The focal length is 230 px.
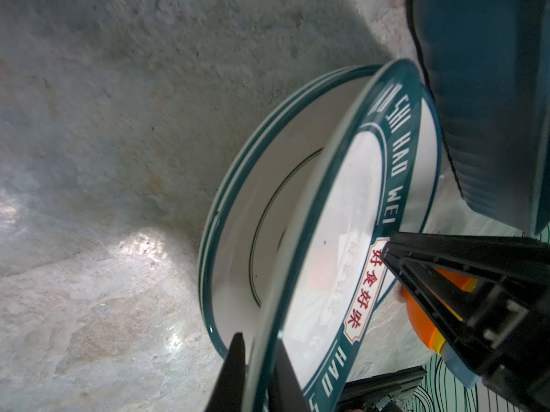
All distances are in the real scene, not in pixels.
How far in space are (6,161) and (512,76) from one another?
0.758 feet

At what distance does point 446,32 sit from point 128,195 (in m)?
0.189

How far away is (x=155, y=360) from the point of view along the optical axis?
0.138 meters

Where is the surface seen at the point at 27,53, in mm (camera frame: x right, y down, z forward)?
(-80, -46, 68)

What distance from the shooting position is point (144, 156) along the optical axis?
9.7 cm

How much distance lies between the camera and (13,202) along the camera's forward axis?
76mm

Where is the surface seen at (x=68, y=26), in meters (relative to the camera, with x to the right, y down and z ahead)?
(-0.069, -0.056, 0.072)

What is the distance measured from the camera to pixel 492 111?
16.4 cm

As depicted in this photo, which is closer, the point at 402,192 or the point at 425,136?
the point at 425,136

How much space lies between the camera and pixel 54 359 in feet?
0.336

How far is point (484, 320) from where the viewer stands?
142 mm

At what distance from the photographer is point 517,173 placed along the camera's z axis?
0.196 m

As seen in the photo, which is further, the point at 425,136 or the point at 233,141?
the point at 425,136

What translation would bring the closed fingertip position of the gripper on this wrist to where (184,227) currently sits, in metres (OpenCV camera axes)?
(-0.039, -0.042, 0.027)

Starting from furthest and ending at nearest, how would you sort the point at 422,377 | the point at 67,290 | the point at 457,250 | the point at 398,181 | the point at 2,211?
the point at 422,377, the point at 398,181, the point at 457,250, the point at 67,290, the point at 2,211

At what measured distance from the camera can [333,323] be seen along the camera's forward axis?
194 millimetres

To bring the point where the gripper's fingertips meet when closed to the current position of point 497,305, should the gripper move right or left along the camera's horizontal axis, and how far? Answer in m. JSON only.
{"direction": "right", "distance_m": 0.131}

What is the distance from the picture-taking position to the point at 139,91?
0.291 ft

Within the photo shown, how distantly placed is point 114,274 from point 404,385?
2.409ft

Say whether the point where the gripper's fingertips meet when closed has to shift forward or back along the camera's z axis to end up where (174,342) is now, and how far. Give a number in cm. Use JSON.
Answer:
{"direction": "forward", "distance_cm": 5.0}

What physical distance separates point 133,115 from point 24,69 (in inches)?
1.29

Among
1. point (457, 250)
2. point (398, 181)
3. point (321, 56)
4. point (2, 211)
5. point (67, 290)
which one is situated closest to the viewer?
point (2, 211)

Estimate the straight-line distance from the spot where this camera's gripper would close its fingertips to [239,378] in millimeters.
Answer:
25

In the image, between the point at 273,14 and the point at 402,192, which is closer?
the point at 273,14

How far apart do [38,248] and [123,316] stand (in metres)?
0.052

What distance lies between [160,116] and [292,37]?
75mm

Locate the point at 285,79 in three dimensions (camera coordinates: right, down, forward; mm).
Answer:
(4, -62, 124)
